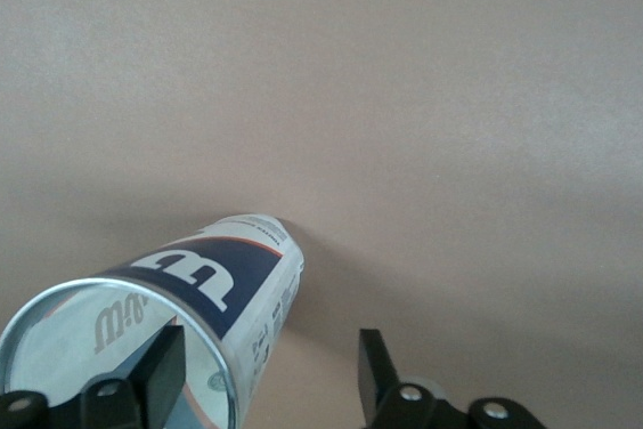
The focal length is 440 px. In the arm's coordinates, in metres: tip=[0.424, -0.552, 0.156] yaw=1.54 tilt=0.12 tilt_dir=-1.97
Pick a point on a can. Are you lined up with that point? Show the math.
Can: pixel (222, 283)
Going straight down, the gripper lands at: (271, 364)
Gap right in the picture ≈ -0.016 m
Gap up in the picture ≈ 0.032 m
Picture right, in the arm's axes = (cos(yaw), sin(yaw)) = (cos(1.54), sin(1.54)) = (0.031, 1.000)
Picture up, in the arm's axes = (-sin(yaw), cos(yaw)) = (-1.000, 0.031)
Move = gap right × picture right + gap up × picture up = -0.016 × (0.031, 1.000) + 0.032 × (-1.000, 0.031) = (-0.032, -0.015) m
New position = tip + move = (0.424, -0.552) + (-0.032, -0.015) = (0.392, -0.567) m
Length of the move = √((-0.032)² + (-0.015)²) = 0.035 m
Lined up (within 0.02 m)? 0.035 ≥ 0.02, so no
